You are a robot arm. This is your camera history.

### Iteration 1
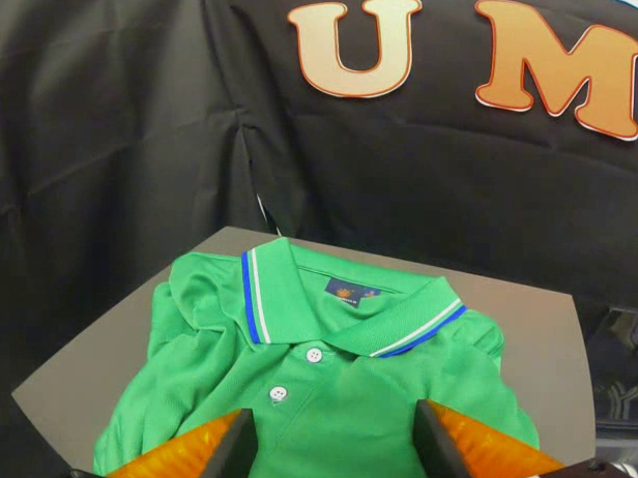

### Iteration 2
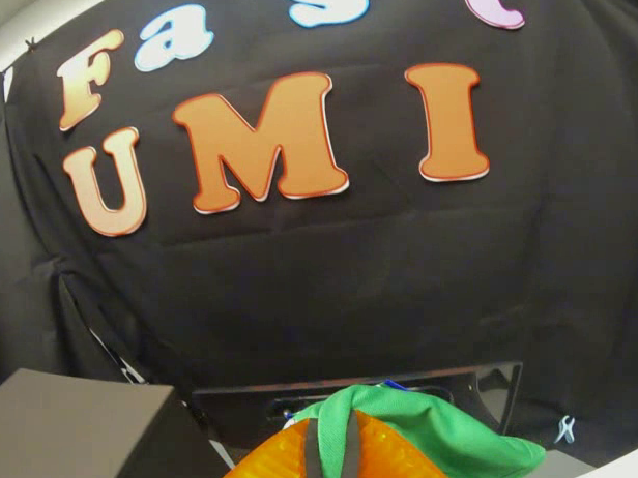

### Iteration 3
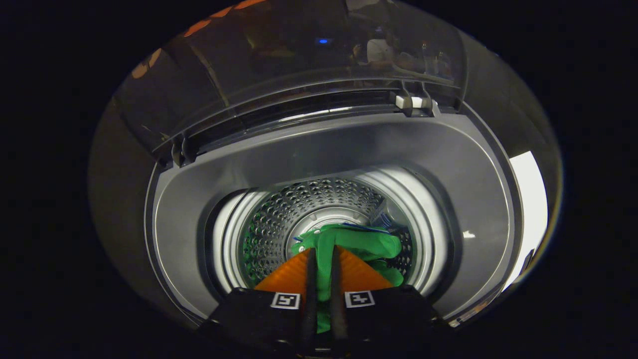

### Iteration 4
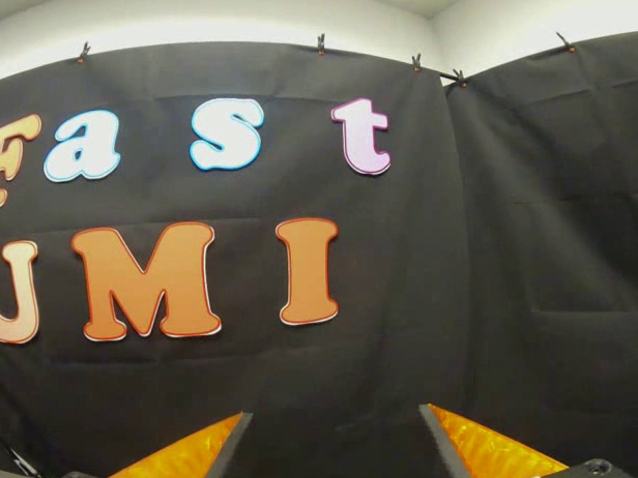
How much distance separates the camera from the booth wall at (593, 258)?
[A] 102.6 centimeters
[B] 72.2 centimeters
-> B
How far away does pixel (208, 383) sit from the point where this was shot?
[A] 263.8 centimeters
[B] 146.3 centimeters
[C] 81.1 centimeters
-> C
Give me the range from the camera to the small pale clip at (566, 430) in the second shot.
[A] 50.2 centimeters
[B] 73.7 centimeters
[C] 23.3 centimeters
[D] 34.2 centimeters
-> B
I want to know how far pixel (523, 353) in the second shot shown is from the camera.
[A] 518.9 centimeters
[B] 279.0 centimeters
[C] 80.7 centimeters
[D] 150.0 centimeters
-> C
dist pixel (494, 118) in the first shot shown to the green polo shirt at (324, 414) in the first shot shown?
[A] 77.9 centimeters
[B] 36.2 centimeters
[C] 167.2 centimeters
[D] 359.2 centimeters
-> A
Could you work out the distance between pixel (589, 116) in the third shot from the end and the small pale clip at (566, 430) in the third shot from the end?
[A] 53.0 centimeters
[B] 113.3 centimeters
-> B
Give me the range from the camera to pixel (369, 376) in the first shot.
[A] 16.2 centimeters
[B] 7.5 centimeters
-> A
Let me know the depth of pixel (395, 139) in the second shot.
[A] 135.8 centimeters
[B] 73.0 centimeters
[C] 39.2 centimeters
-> B
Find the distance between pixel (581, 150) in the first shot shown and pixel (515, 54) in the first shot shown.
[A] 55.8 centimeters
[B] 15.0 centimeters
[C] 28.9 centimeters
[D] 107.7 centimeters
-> C
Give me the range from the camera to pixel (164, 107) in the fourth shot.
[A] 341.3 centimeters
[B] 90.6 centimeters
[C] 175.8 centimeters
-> B
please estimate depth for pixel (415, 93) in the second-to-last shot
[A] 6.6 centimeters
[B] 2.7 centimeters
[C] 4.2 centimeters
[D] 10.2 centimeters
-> D
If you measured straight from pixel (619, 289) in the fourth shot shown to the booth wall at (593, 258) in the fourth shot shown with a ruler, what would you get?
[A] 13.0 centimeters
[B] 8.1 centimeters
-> A
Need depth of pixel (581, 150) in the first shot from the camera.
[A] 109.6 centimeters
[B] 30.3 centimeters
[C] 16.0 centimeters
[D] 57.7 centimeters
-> D
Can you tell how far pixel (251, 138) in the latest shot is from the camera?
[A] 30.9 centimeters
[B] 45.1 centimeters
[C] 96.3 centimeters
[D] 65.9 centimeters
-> C
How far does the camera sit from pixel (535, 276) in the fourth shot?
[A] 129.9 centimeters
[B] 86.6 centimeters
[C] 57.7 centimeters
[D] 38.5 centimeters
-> B
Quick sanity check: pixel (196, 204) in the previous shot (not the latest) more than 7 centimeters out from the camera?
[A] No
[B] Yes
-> B
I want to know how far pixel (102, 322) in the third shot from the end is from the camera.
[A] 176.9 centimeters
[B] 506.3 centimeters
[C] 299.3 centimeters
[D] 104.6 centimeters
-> D
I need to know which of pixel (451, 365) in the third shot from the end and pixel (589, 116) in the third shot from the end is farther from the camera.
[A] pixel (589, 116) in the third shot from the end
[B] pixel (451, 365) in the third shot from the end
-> B
